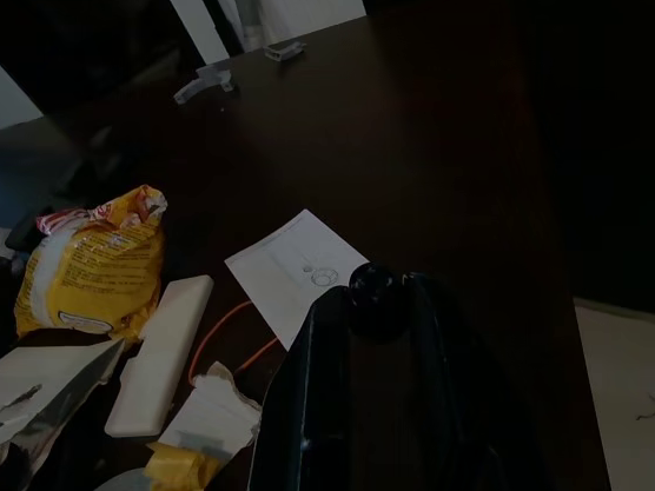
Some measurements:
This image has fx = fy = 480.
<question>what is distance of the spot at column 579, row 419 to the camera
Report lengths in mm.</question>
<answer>141 mm</answer>
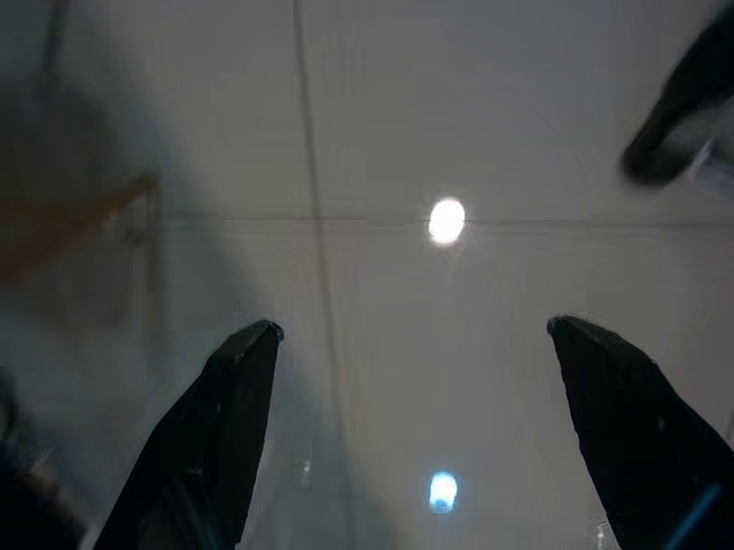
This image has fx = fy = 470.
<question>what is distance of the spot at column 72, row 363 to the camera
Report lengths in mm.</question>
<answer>1011 mm</answer>
